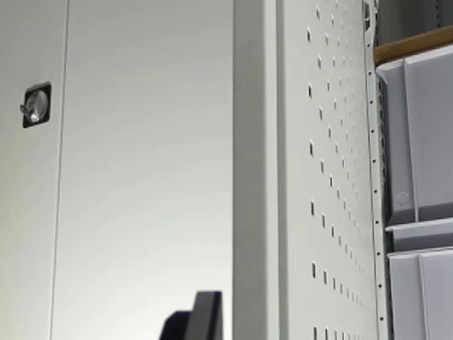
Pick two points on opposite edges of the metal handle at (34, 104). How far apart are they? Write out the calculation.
Physical span ≈ 9.6 cm
Edge pixels: (34, 125), (36, 84)
Span in pixels = sqrt((36 - 34)^2 + (125 - 84)^2) = 41 px
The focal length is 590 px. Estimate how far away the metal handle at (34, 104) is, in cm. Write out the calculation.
Distance from the camera = focal length * physical span / span in pixels = 590 * 9.6 / 41 = 138.1 cm
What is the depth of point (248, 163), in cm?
26.3
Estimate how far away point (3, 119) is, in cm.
136.9
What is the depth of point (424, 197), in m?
0.877
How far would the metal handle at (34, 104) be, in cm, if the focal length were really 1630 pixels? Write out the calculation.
Distance from the camera = focal length * physical span / span in pixels = 1630 * 9.6 / 41 = 381.7 cm
